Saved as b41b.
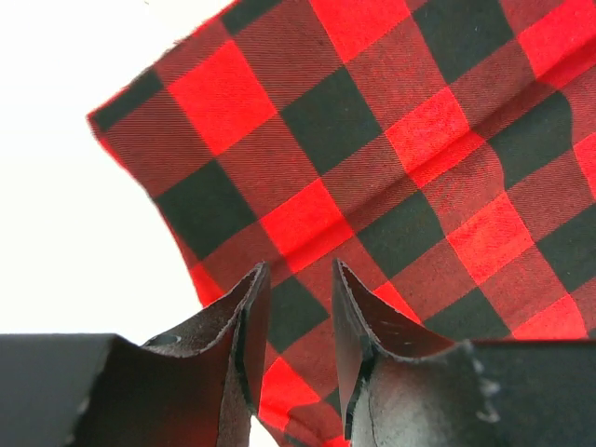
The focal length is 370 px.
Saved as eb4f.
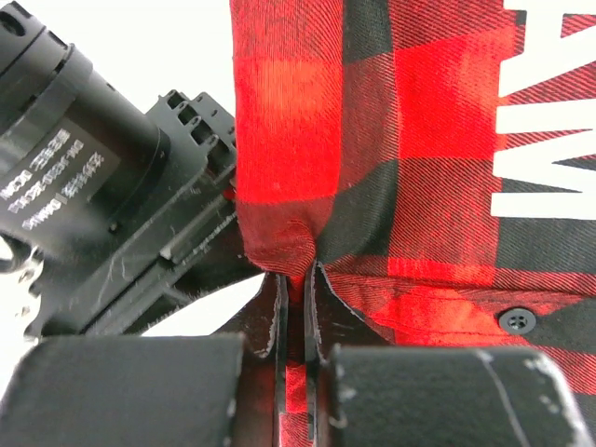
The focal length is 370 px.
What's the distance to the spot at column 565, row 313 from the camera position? 13 centimeters
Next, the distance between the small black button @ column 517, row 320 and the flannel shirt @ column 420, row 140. 8 centimeters
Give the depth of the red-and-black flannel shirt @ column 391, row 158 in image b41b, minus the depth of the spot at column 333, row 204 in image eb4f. 5 centimeters
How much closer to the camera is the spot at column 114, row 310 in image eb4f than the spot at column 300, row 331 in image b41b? 9 centimeters
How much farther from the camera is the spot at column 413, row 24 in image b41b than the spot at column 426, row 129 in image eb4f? 4 centimeters
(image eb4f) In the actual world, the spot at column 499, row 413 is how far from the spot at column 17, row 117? 11 centimeters
